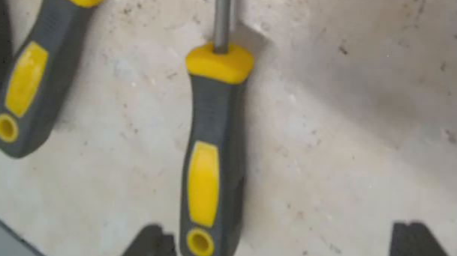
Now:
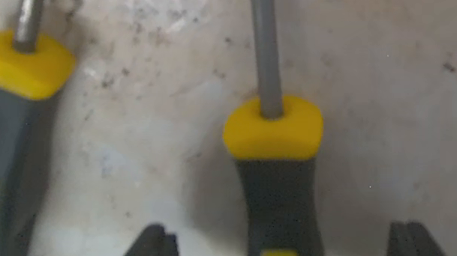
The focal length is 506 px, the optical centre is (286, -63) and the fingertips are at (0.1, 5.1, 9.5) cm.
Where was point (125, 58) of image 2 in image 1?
out of view
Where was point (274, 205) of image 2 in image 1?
[210, 112]
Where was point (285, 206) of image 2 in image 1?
[217, 115]
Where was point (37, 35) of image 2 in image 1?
out of view
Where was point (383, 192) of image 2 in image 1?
[290, 130]
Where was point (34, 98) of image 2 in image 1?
[80, 5]
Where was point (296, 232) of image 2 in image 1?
[222, 136]
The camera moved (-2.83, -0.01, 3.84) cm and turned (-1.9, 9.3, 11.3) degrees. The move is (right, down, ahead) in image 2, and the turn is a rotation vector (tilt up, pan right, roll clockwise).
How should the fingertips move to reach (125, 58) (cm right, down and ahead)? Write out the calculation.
Same point in image 1: out of view, so can't triangulate
Depth by eye: about 8.8 cm
Right of the camera = (x - centre x) * depth / focal length = (125 - 286) * 8.8 / 506 = -2.8 cm
Down from the camera = (y - centre y) * depth / focal length = (58 - (-63)) * 8.8 / 506 = 2.1 cm
From the fingertips = (right, down, depth) - fingertips = (-2.8, 2.1, 8.8) - (0.1, 5.1, 9.5) = (-2.9, -3.0, -0.7) cm
Between the fingers? no
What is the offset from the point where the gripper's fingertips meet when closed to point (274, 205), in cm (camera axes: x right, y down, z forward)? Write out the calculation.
Same point in image 1: (210, 112)
Lens distortion: small
Without the rotation = (210, 112) rotated by (1.9, -9.3, -11.3) degrees = (161, 119)
Shift in x = 161 - 274 = -113 px
Pixels from centre = 161 - 286 = -125 px
Depth = (focal length * move right - pixels from centre * move ahead) / shift = (506 * (-2.83) - (-125) * 3.84) / (-113) = (-1431.98 - (-480)) / (-113) = -951.98 / (-113) = 8.4 cm
Right of the camera: about -0.2 cm
Down from the camera: about 4.2 cm
From the fingertips = (right, down, depth) - fingertips = (-0.2, 4.2, 8.4) - (0.1, 5.1, 9.5) = (-0.3, -0.9, -1.1) cm
Between the fingers? maybe
